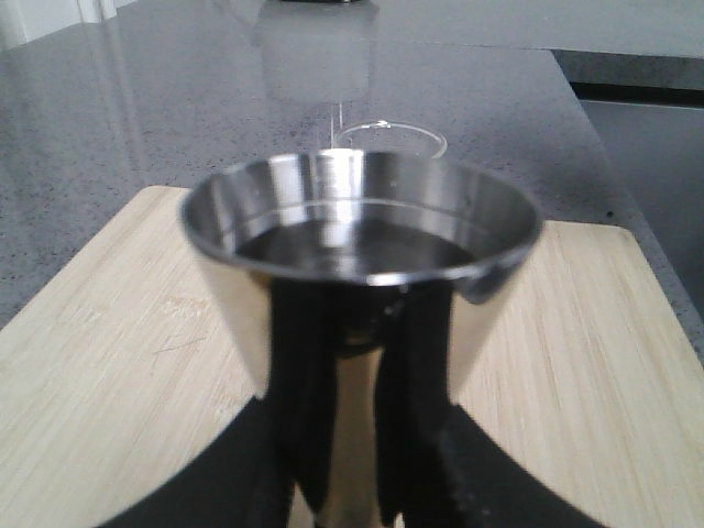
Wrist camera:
Input: Which is farther from the spot the photo was taken from, the spot at pixel (641, 431) or the spot at pixel (331, 103)?
[A] the spot at pixel (331, 103) [B] the spot at pixel (641, 431)
Output: [A] the spot at pixel (331, 103)
Input: What's the distance to the spot at pixel (149, 432) from the camera position?
[A] 27.5 cm [B] 18.2 cm [C] 41.5 cm [D] 62.7 cm
Output: [B] 18.2 cm
Input: Is the spot at pixel (520, 76) nearer the camera than the spot at pixel (56, 117), or is it the reverse?
[A] the spot at pixel (56, 117) [B] the spot at pixel (520, 76)
Output: [A] the spot at pixel (56, 117)
Input: Quick one: depth of the spot at pixel (535, 345)?
[A] 21.9 cm [B] 11.8 cm [C] 40.7 cm
Output: [A] 21.9 cm
Input: How far does the spot at pixel (331, 103) sit from the spot at pixel (56, 117)?
[A] 34.6 cm [B] 23.5 cm
Output: [B] 23.5 cm
